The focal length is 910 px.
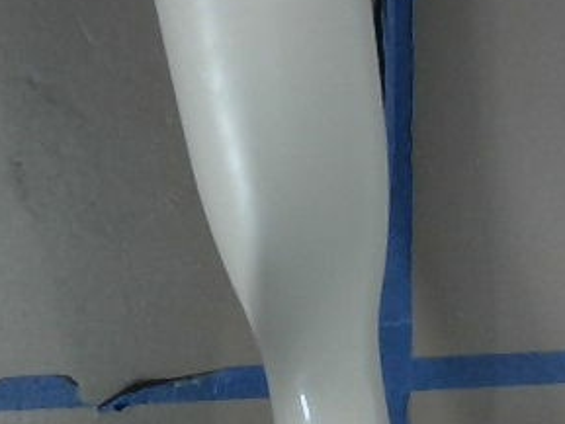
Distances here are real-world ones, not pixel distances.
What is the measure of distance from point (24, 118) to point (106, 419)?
0.08m

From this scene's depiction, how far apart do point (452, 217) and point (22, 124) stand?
0.11 metres

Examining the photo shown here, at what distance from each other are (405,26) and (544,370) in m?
0.10

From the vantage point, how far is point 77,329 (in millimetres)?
237

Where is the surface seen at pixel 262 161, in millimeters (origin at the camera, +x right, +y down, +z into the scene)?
(-4, -9, 167)

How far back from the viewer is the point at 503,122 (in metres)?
0.22

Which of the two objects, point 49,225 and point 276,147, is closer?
point 276,147

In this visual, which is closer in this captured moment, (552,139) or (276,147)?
(276,147)

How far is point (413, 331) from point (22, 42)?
0.402 ft

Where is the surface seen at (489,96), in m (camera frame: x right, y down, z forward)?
(0.051, -0.028, 0.220)

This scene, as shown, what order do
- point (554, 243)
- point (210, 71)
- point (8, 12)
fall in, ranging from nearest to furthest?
point (210, 71)
point (8, 12)
point (554, 243)

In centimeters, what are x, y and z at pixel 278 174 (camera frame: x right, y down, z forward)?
(-0.1, -0.7, 16.8)

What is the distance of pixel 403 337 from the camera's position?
24.0 centimetres

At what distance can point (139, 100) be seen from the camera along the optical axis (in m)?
0.22

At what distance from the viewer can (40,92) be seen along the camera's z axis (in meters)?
0.22

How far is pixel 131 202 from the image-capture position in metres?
0.23

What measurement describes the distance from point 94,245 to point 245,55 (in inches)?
3.45

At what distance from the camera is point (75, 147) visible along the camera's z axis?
222mm

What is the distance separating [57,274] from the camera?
23.3 cm

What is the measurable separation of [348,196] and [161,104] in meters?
0.07

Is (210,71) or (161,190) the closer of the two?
(210,71)

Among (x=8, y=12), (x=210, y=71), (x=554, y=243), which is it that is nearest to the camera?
(x=210, y=71)

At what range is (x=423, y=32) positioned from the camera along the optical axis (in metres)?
0.21
